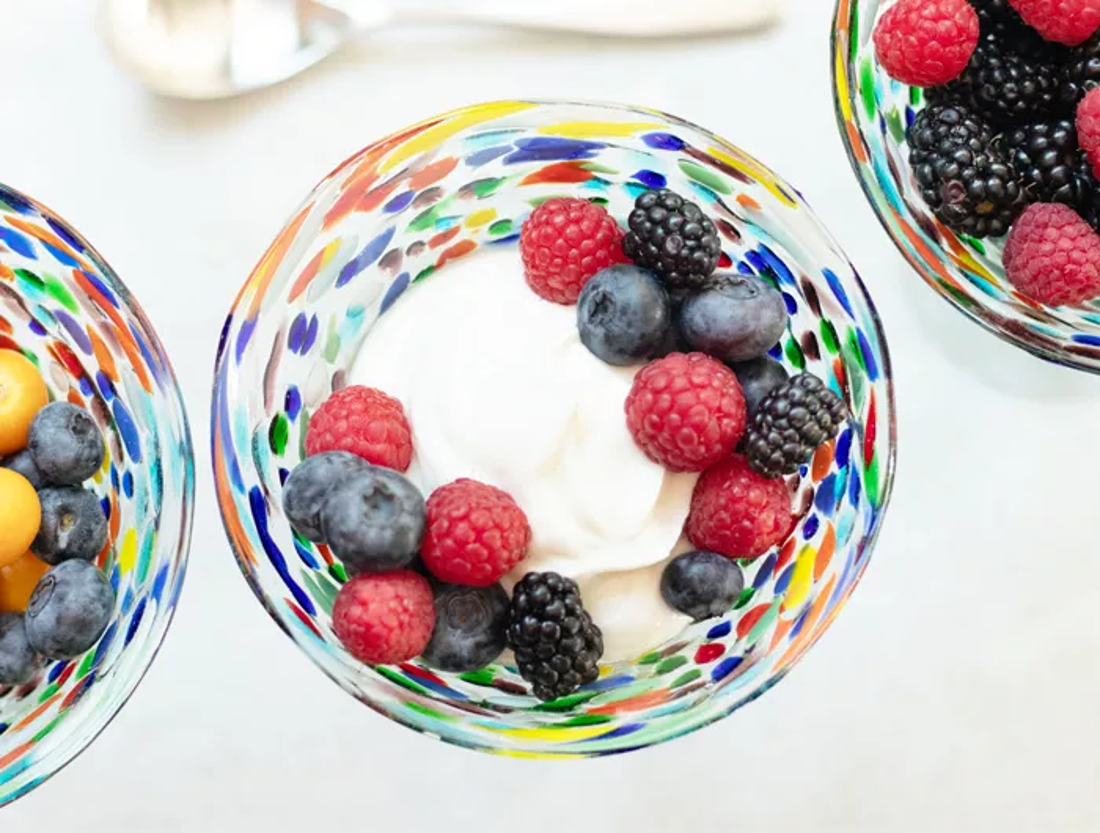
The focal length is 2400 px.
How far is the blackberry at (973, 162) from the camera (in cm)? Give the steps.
Edges: (931, 104), (994, 237)
Real size ≈ 2.7 cm
Apparent size = √((994 − 931)² + (237 − 104)²) = 147 px
Distance = focal length × real size / apparent size = 2400 × 2.7 / 147 = 44.1 cm
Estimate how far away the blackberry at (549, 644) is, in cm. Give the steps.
Edges: (551, 571), (551, 701)
Real size ≈ 2.3 cm
Apparent size = 701 − 571 = 130 px
Distance = focal length × real size / apparent size = 2400 × 2.3 / 130 = 42.5 cm
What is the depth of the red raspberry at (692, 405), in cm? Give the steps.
Edges: (624, 412), (747, 412)
Real size ≈ 2.1 cm
Apparent size = 747 − 624 = 123 px
Distance = focal length × real size / apparent size = 2400 × 2.1 / 123 = 41.0 cm
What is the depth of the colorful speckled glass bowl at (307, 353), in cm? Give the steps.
Edges: (211, 425), (897, 425)
Real size ≈ 12.9 cm
Apparent size = 897 − 211 = 686 px
Distance = focal length × real size / apparent size = 2400 × 12.9 / 686 = 45.1 cm
